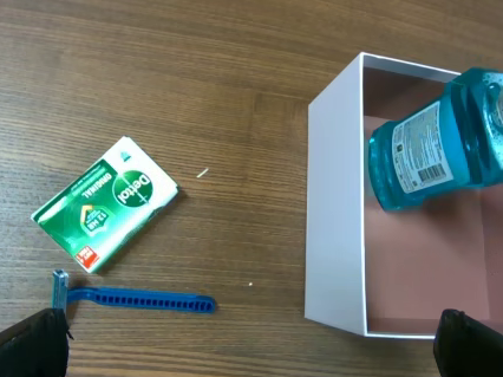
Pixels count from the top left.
**vertically in the picture, does the green soap carton near column 102, row 209 go down or up to reach the blue mouthwash bottle? Return JSON.**
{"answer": "up"}

**To bring the blue mouthwash bottle to the green soap carton near column 102, row 209, is the motion to the right or to the left in the image? Return JSON.**
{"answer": "left"}

